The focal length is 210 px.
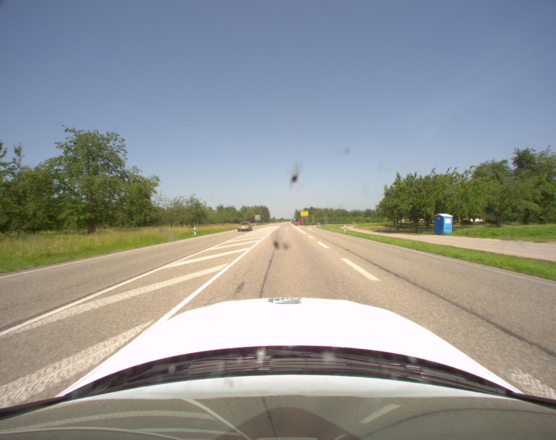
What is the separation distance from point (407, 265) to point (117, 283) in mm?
8318

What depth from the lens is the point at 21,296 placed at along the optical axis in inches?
172

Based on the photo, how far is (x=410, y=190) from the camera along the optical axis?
25.7 m

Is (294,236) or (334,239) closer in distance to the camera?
(334,239)

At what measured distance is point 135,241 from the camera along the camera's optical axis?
51.1 feet

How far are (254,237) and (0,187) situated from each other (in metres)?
17.0

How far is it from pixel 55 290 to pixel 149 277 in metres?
1.81

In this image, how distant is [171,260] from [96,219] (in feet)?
61.8

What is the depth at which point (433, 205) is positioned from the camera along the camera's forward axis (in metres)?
24.0

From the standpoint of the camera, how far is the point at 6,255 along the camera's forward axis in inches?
342

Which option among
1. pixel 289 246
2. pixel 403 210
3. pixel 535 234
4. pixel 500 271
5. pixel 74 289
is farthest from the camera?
pixel 403 210

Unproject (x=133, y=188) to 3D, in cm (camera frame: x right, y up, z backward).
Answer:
(-1513, 306, -2115)

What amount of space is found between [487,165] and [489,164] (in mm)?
1585

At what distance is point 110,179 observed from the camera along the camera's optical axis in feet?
61.1

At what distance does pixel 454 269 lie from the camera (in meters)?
6.09

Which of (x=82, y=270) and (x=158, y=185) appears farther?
(x=158, y=185)

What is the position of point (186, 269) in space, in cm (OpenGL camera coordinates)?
(-302, -159, -662)

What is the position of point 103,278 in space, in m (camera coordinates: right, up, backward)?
(-4.87, -1.62, -5.69)

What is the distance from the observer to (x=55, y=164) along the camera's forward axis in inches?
702

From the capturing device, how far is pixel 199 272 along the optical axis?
6.23 m

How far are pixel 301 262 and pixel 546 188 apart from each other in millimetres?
39062

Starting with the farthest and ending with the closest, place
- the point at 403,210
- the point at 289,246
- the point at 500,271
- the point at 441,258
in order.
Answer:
1. the point at 403,210
2. the point at 289,246
3. the point at 441,258
4. the point at 500,271

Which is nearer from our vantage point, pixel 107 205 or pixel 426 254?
pixel 426 254
